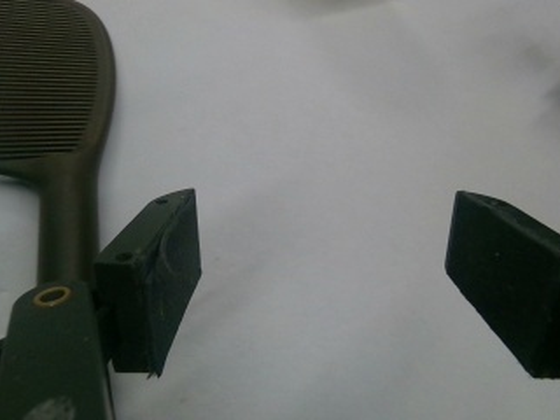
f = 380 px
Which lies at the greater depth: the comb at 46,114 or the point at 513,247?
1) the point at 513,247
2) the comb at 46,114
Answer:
2
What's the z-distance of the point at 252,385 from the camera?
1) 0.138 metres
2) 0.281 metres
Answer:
1
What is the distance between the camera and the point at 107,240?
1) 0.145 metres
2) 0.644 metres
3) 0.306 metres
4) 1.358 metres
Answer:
1
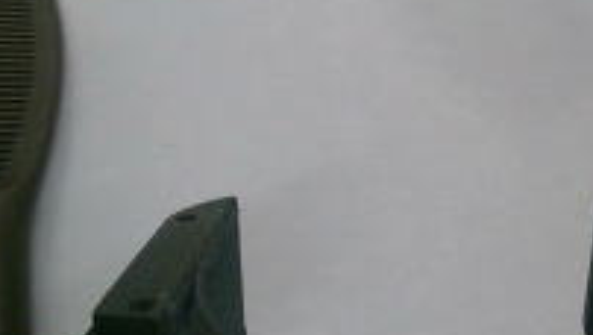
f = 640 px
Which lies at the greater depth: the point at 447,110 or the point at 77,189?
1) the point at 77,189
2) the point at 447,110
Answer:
2
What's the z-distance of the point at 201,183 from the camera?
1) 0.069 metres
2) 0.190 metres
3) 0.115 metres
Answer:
2
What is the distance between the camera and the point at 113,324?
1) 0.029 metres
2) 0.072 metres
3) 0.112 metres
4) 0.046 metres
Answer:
2
